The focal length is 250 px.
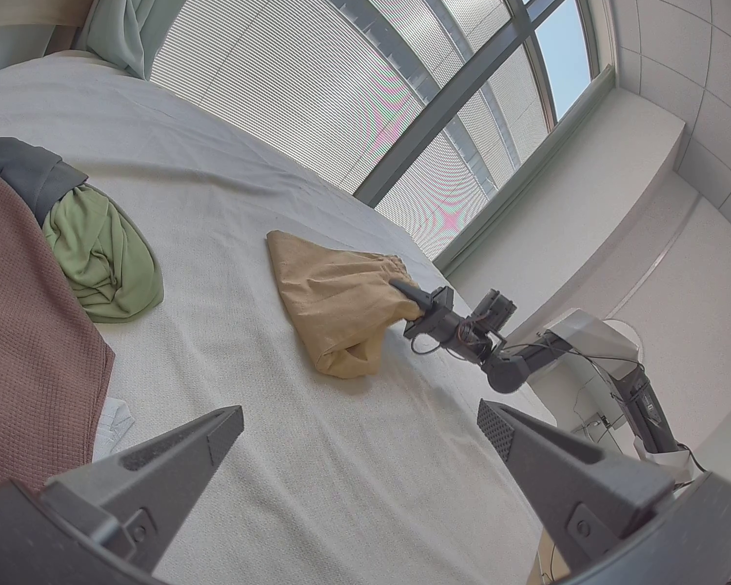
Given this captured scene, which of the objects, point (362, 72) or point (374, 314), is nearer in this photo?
point (374, 314)

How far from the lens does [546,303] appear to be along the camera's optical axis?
1785mm

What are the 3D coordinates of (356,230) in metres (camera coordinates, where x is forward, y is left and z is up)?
(0.822, 0.030, 0.207)

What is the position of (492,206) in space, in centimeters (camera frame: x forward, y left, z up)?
(191.4, -106.7, 71.0)

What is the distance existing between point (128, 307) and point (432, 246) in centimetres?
208.4

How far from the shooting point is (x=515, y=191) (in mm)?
1821

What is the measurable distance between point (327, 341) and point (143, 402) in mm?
184

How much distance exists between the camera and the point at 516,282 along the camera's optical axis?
6.196 feet

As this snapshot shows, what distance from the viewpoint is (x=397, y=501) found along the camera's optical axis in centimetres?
21.4

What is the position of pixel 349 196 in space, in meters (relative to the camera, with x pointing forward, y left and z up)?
(1.247, 0.081, 0.492)

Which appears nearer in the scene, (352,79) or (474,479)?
(474,479)

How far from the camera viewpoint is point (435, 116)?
1.24 metres

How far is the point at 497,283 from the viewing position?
1.97 meters

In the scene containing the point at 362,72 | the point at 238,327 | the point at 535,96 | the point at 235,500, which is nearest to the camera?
the point at 235,500

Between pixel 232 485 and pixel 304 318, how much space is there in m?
0.19

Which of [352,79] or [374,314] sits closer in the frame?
[374,314]

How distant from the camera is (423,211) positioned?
1.74 metres

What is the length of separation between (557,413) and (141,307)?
3.01 metres

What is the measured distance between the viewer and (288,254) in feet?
1.21

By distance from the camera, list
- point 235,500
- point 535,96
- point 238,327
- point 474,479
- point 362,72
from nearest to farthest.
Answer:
point 235,500
point 238,327
point 474,479
point 362,72
point 535,96

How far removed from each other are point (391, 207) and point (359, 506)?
161.2cm

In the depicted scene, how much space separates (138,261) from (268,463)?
0.651 feet

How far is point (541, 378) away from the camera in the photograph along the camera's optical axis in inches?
86.09
